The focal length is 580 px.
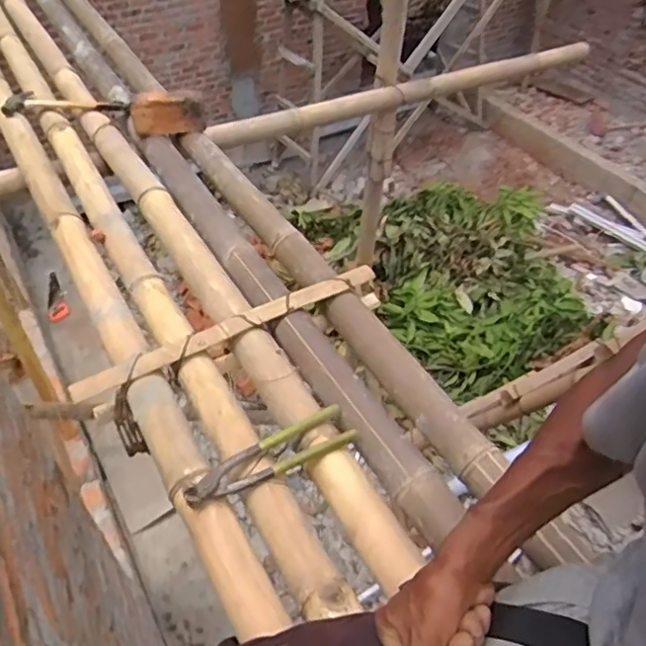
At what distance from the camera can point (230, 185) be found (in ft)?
3.903

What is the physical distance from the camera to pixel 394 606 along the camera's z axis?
19.08 inches

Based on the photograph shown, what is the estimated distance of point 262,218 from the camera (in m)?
1.098

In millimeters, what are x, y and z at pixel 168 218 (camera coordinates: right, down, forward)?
(-287, -193, 1069)

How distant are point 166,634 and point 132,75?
228.0cm

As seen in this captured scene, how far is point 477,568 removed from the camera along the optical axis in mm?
474

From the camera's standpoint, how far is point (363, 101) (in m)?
1.733

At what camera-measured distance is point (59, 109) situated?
1407mm

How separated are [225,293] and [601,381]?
2.025ft

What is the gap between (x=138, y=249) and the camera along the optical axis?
1.011 metres

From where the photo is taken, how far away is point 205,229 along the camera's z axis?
1084mm

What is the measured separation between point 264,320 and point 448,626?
0.526 metres

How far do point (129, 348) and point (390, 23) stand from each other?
4.601 feet

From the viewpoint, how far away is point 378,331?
0.865 meters

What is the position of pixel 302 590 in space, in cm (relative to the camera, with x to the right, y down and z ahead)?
(-2.2, 29.3, 63.1)

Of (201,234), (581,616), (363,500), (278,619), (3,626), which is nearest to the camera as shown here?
(581,616)

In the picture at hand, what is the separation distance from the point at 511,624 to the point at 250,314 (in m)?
0.549

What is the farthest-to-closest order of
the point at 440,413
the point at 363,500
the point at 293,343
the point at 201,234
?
the point at 201,234 → the point at 293,343 → the point at 440,413 → the point at 363,500

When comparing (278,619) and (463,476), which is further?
(463,476)

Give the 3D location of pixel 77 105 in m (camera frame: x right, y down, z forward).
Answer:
(-0.609, -0.540, 1.430)

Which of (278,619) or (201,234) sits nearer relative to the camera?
(278,619)

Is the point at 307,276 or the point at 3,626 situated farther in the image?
the point at 307,276

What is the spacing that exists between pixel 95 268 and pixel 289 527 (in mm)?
553
